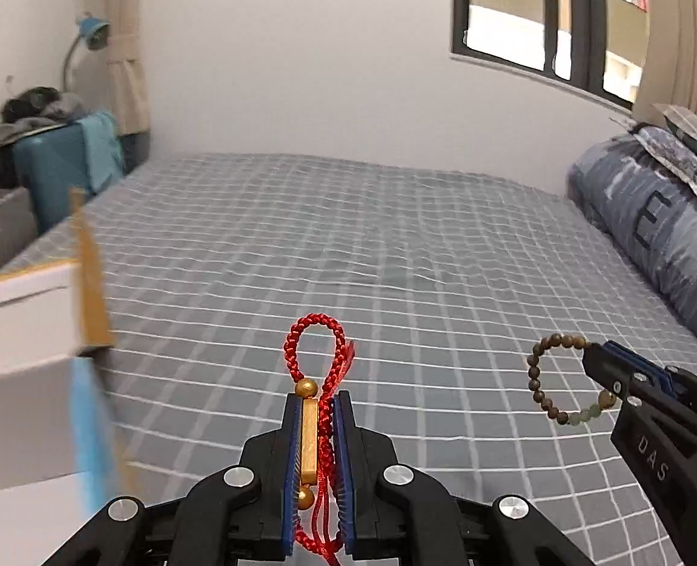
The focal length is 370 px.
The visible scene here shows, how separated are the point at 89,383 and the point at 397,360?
1.057 feet

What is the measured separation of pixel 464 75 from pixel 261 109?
62.3 cm

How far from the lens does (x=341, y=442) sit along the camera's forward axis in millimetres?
89

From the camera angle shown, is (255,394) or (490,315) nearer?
(255,394)

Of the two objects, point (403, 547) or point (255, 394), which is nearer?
point (403, 547)

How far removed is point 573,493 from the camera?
0.255 m

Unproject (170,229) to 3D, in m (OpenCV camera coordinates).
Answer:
(-0.364, -0.117, 0.703)

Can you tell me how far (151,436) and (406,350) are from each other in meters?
0.297

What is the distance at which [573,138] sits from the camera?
3.286ft

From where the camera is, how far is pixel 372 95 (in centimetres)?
101.2

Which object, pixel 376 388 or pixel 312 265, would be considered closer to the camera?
pixel 376 388

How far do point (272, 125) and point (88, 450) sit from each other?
1.095 meters

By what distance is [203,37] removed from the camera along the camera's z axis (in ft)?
3.020

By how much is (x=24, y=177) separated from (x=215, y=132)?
611 mm

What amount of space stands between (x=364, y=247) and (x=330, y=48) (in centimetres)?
68.0

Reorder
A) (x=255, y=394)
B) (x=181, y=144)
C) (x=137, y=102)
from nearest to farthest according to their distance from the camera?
(x=255, y=394), (x=137, y=102), (x=181, y=144)

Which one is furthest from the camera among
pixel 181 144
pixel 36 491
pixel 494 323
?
pixel 181 144

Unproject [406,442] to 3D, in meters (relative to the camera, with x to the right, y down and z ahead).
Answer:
(0.054, 0.141, 0.310)

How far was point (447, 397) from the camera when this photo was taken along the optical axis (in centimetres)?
36.8

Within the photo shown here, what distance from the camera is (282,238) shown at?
709 millimetres

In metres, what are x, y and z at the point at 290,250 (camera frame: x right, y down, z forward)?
(-0.104, -0.059, 0.666)

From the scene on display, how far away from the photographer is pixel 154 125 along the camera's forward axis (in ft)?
3.474

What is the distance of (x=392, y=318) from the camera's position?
1.646 feet
